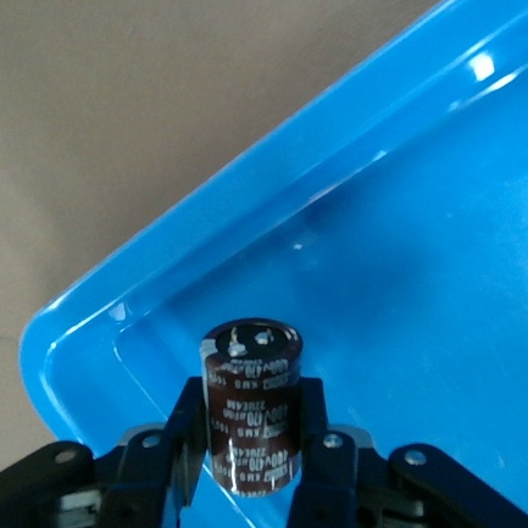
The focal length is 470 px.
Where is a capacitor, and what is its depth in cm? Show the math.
Location: (250, 405)
Edge pixels: (251, 318), (251, 496)
Apparent span = 496 - 318 = 178 px
True span ≈ 5.2 cm
Distance from the camera = focal length * true span / apparent span = 470 * 5.2 / 178 = 13.7 cm
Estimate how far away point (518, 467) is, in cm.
16.2
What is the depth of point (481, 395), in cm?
15.8
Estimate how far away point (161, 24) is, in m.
0.153
